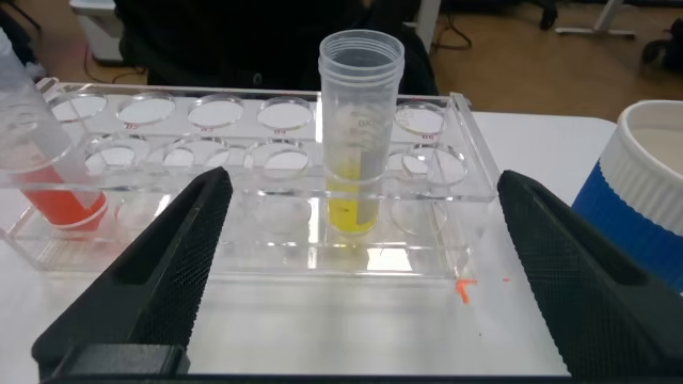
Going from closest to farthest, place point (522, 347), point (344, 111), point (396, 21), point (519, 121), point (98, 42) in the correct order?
point (344, 111) < point (522, 347) < point (519, 121) < point (396, 21) < point (98, 42)

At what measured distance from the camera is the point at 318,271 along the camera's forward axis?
20.0 centimetres

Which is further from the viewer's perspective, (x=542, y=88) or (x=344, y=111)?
(x=542, y=88)

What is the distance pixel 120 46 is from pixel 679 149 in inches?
82.80

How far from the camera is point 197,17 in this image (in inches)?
24.91

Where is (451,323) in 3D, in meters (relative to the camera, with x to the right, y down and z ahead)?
(0.060, 0.067, 0.182)

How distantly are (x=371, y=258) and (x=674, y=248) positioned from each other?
0.14 m

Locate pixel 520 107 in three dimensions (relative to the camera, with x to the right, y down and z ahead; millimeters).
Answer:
(892, -435, 1693)

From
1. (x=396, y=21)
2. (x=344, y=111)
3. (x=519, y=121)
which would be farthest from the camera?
(x=396, y=21)

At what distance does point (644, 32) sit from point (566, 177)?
3.17m

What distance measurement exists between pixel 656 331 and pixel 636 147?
102mm

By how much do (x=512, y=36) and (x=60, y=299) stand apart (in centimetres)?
272.0

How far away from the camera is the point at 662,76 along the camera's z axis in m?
1.98

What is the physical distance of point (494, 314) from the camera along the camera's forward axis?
186 mm

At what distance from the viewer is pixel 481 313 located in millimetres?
186

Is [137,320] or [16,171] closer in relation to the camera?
[137,320]

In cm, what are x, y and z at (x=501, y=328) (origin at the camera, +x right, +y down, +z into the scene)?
(8.5, 7.0, 18.1)

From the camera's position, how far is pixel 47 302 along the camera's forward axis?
18.0 centimetres

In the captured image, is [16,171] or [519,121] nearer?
[16,171]

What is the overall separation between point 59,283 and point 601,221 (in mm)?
286

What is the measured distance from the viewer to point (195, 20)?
2.111ft

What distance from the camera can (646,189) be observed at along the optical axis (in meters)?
0.14

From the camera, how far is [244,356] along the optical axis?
0.17m
